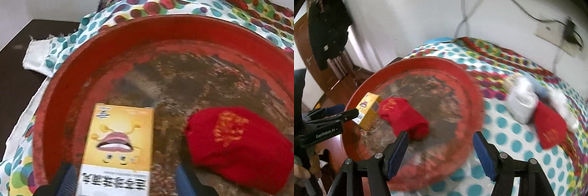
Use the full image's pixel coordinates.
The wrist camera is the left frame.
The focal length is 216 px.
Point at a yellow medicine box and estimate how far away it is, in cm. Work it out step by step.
Pixel: (117, 154)
Edges: (83, 153), (152, 160)
Apparent size = √((152 − 83)² + (160 − 153)²) = 69 px
True size ≈ 5.2 cm
Distance from the camera = focal length × true size ÷ apparent size = 216 × 5.2 ÷ 69 = 16.3 cm
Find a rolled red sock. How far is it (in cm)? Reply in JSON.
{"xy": [238, 150], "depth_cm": 14.6}
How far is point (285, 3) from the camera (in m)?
0.33
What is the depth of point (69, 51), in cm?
44.8
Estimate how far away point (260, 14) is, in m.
0.35
